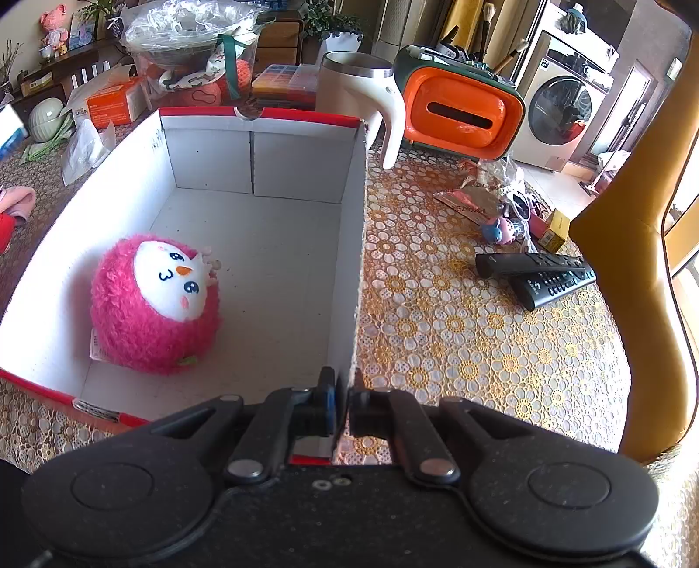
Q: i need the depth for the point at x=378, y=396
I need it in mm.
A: 99 millimeters
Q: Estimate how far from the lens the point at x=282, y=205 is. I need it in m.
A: 0.332 meters
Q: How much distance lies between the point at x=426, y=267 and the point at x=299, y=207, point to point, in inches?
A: 5.8 inches
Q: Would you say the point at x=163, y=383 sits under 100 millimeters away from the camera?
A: No
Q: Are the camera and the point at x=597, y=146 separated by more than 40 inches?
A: Yes
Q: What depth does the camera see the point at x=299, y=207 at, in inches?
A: 13.1 inches
